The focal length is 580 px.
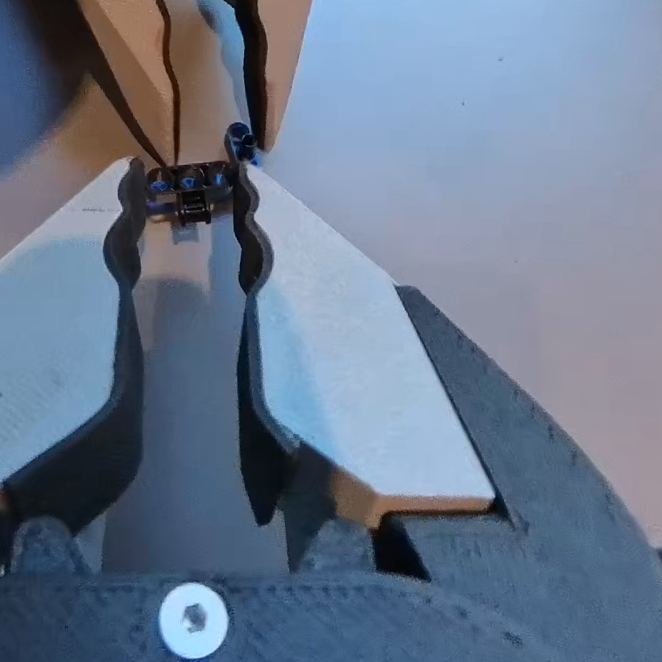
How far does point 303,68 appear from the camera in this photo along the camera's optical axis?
0.647 feet

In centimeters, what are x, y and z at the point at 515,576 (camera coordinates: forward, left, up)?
(6.8, -1.7, -2.3)

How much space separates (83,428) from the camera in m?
0.068

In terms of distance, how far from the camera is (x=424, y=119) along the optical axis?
8.10 inches

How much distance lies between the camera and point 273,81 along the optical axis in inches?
6.32

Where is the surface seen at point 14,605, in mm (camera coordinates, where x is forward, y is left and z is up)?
(50, 28, -24)

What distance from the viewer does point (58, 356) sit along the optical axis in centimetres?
7.6

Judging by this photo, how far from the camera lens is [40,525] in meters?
0.059

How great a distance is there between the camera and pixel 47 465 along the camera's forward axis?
0.064 metres

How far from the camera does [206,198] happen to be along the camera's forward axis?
0.141 metres

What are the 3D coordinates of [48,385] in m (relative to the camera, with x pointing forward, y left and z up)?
(0.072, 0.037, -0.007)

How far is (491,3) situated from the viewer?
0.226 metres
